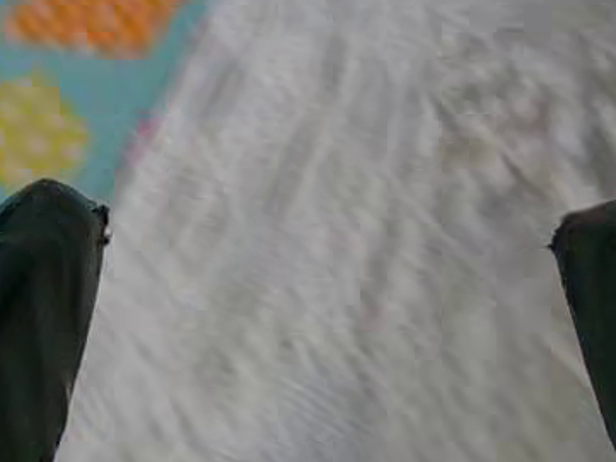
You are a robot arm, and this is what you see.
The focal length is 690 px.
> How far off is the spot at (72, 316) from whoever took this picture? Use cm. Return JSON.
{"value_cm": 8.8}
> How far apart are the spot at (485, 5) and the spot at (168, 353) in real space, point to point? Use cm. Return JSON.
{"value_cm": 46.8}
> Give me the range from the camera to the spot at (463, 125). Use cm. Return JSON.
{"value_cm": 54.1}
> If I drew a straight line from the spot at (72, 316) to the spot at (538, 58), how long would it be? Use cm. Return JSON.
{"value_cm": 59.6}
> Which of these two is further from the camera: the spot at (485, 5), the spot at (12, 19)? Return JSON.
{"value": "spot at (485, 5)"}
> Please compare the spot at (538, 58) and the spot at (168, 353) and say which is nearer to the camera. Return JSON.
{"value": "spot at (168, 353)"}
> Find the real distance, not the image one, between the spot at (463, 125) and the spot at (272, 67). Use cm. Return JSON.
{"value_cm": 16.1}
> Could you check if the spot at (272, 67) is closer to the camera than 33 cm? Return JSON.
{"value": false}
